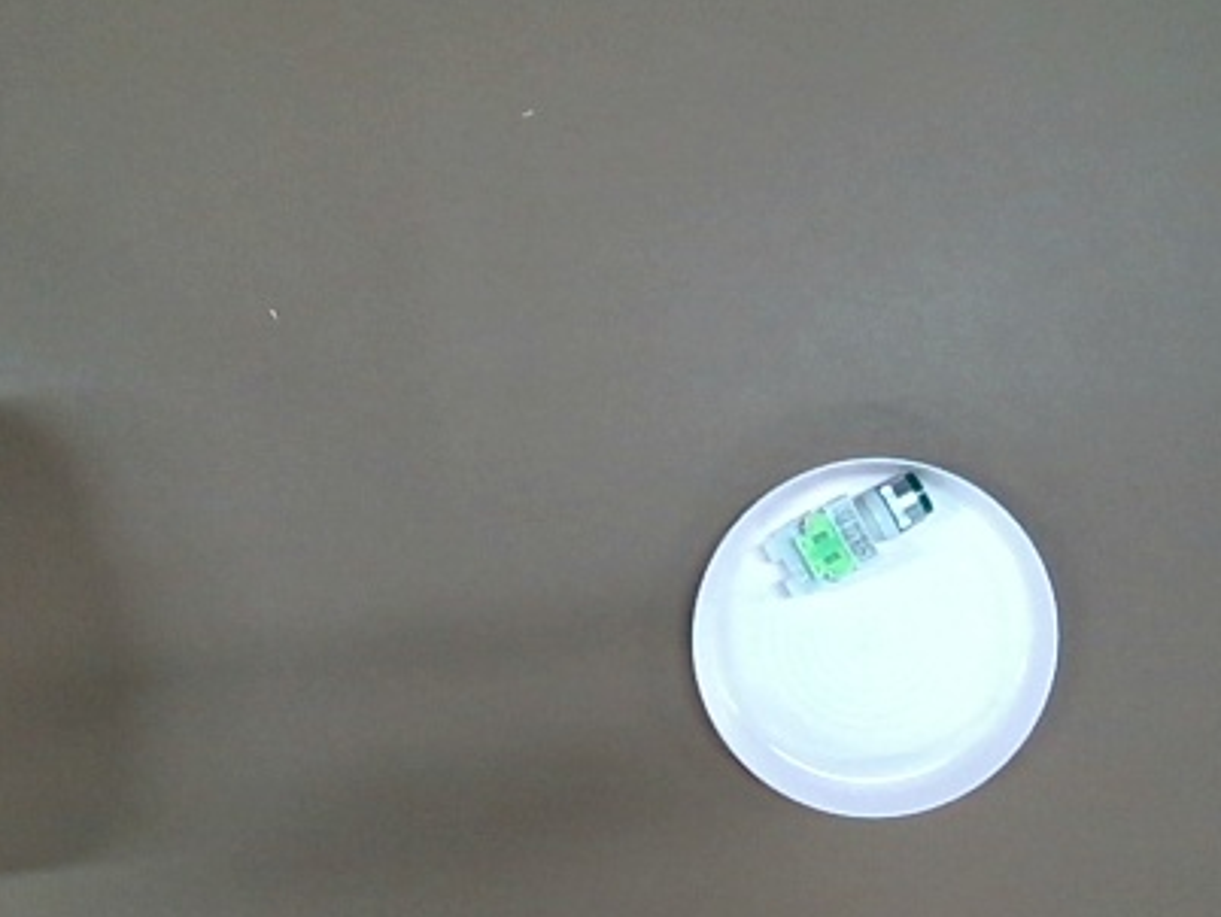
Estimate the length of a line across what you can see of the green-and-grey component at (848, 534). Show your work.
Real size ≈ 7.9 cm
Opposite edges: (783, 567), (927, 495)
Apparent size = √((927 - 783)² + (567 - 495)²) = 161 px
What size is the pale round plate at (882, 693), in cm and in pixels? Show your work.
Real size ≈ 18.2 cm
Opposite edges: (694, 637), (1055, 637)
Apparent size = 1055 - 694 = 361 px
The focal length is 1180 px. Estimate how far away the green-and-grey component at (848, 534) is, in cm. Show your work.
Distance = focal length × real size / apparent size = 1180 × 7.9 / 161 = 57.9 cm
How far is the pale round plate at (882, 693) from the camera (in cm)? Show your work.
Distance = focal length × real size / apparent size = 1180 × 18.2 / 361 = 59.5 cm
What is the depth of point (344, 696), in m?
0.63
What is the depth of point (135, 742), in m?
0.64
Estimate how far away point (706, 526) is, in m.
0.61
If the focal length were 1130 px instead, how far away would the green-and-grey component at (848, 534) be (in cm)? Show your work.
Distance = focal length × real size / apparent size = 1130 × 7.9 / 161 = 55.4 cm
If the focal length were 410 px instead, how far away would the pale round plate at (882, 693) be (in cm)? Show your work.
Distance = focal length × real size / apparent size = 410 × 18.2 / 361 = 20.7 cm
